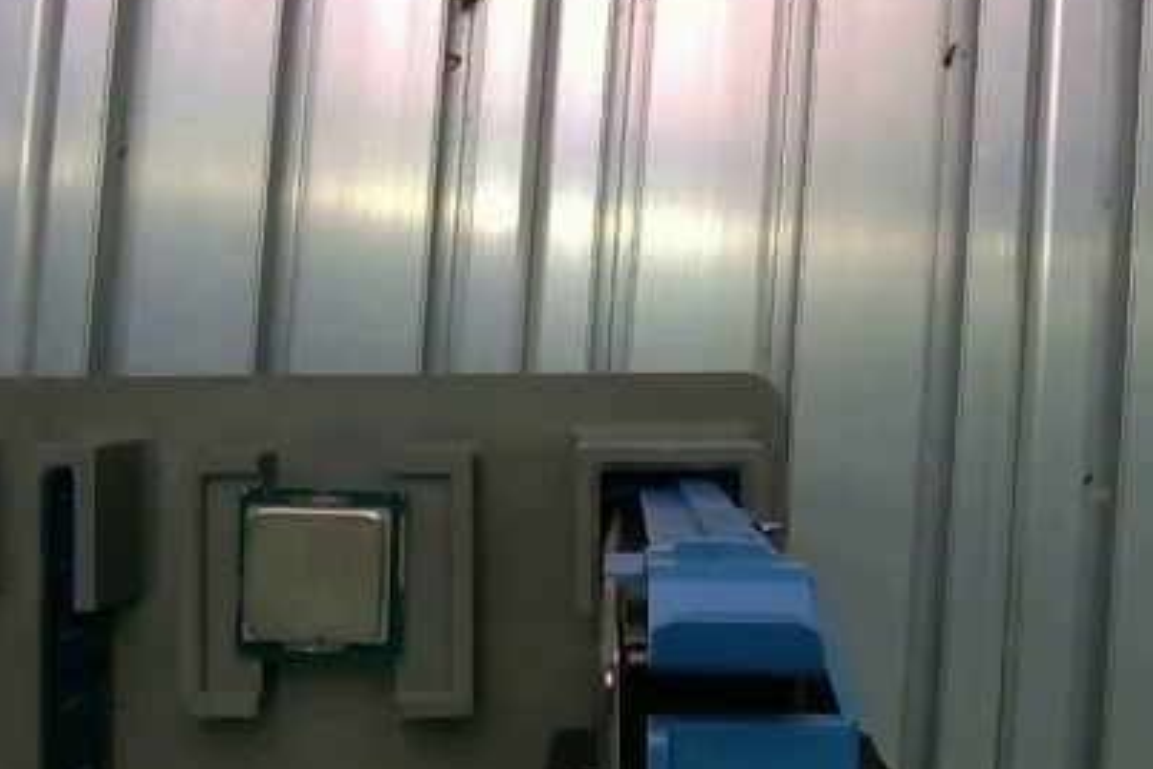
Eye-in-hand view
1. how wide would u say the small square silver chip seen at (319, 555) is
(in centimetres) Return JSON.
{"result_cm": 3.3}
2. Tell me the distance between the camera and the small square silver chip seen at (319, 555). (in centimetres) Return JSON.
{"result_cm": 24.9}
